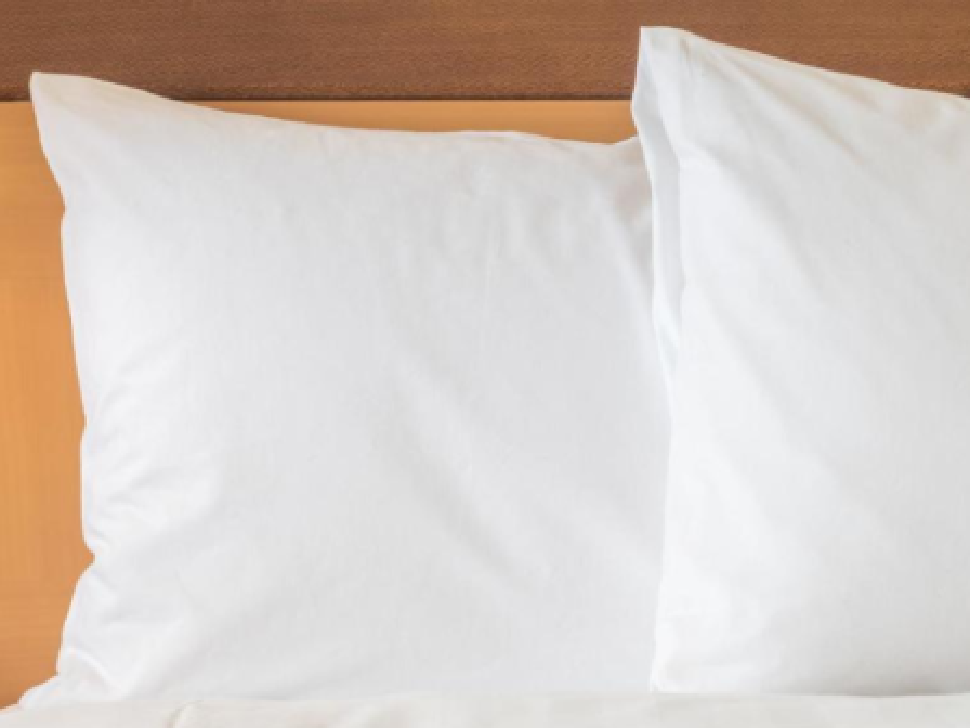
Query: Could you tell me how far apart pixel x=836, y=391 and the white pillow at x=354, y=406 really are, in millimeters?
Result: 358 millimeters
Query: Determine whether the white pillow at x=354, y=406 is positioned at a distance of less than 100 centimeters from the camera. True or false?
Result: False
